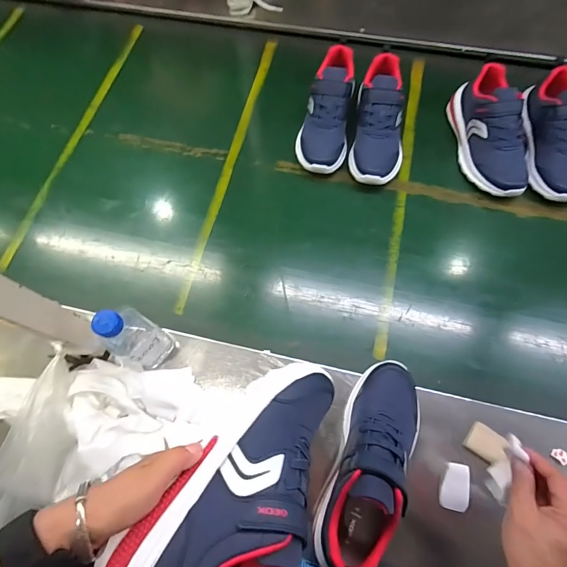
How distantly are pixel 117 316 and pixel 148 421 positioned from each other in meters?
0.18

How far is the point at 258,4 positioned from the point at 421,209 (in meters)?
0.64

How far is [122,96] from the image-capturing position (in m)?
1.13

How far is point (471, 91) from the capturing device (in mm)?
685

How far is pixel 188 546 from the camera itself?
271 mm

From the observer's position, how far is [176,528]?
0.917 feet

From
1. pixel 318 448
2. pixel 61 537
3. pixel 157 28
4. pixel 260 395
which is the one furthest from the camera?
pixel 157 28

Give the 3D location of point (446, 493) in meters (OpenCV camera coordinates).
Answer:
(0.219, 0.281, 0.478)

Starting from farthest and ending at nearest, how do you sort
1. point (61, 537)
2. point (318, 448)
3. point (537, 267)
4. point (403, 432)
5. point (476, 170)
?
point (476, 170), point (537, 267), point (318, 448), point (403, 432), point (61, 537)

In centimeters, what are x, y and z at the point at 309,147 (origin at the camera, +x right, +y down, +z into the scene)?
(4.9, -26.3, 68.8)

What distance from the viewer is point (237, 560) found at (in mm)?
266

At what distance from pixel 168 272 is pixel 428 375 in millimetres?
477

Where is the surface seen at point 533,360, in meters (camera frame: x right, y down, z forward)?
(0.404, 0.124, 0.576)

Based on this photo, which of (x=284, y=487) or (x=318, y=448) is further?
(x=318, y=448)

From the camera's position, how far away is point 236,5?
84.5cm

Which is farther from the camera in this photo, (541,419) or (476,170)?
(476,170)

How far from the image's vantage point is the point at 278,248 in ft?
2.17

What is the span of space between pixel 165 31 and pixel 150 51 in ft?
0.26

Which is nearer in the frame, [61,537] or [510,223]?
[61,537]

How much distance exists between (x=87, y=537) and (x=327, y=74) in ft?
2.39

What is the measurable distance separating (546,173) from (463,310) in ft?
1.01

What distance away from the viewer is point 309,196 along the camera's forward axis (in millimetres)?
701

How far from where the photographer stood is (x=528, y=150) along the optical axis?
689 millimetres
